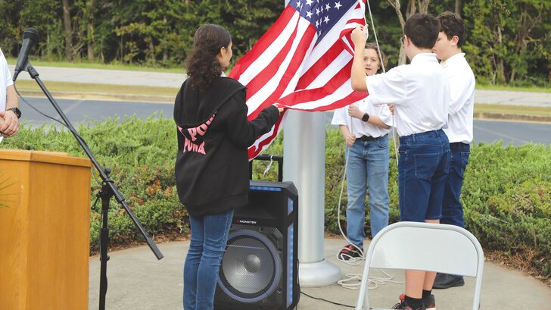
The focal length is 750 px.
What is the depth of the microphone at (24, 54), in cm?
423.4
